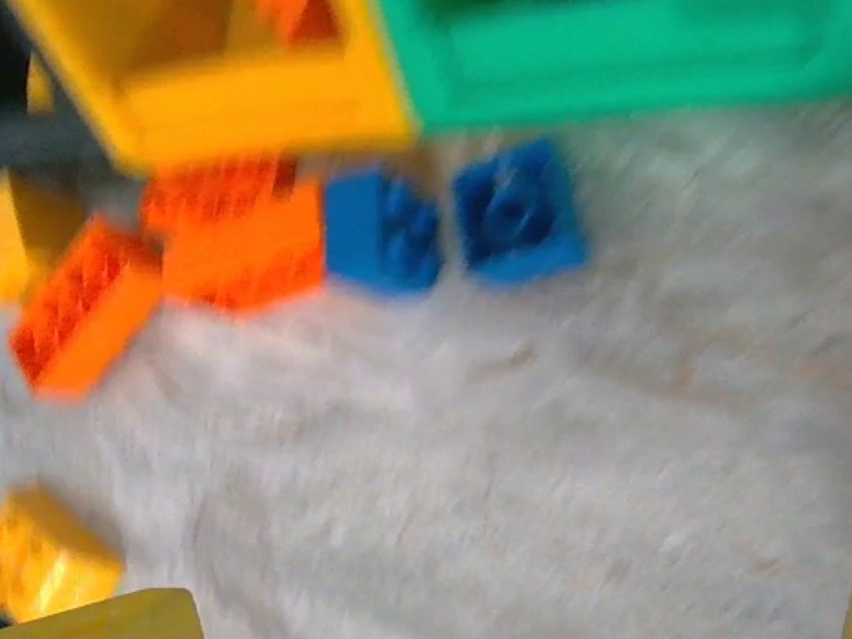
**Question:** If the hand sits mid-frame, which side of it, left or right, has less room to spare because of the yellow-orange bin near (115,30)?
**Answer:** left

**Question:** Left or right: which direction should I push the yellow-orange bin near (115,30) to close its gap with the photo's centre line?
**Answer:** right

